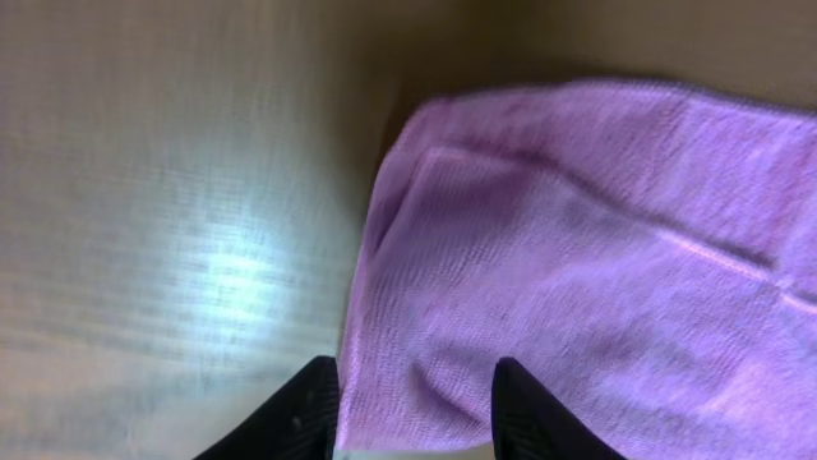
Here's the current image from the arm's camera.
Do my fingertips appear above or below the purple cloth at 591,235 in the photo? below
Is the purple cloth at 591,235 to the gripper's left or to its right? right
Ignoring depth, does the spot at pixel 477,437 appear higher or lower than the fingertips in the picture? lower
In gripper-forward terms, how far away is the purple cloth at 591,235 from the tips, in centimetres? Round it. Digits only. 7
